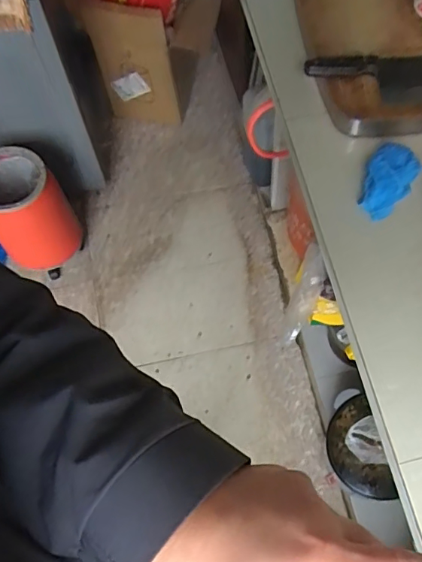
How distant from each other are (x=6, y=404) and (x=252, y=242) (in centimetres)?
142.6

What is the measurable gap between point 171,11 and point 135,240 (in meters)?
0.662

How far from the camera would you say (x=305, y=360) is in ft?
4.599

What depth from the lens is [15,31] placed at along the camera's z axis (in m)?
1.328

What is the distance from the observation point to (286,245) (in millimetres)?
1587

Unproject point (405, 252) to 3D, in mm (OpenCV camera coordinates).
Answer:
(298, -41, 753)

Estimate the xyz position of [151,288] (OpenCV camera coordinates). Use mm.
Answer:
(-178, 35, 1595)

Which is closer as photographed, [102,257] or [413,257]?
[413,257]

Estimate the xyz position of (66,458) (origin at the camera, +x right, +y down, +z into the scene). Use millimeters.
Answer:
(-64, 79, 218)

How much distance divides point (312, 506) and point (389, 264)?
1.940ft

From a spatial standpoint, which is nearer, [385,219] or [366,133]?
[385,219]

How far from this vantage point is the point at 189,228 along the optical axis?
5.533ft

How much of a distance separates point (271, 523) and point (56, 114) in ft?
4.920

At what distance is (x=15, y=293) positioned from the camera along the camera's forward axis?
306mm

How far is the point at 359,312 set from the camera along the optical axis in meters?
0.724

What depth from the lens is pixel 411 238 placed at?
2.499 ft

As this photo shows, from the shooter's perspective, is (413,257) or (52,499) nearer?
(52,499)

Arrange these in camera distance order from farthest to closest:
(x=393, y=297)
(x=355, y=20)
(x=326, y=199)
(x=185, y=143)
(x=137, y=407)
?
(x=185, y=143)
(x=355, y=20)
(x=326, y=199)
(x=393, y=297)
(x=137, y=407)

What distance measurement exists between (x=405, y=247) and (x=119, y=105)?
1366 mm

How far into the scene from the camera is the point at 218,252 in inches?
64.31

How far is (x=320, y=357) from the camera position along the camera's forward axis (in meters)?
1.383

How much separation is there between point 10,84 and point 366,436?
1.240 meters

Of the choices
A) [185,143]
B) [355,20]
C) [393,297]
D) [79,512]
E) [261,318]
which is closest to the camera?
[79,512]
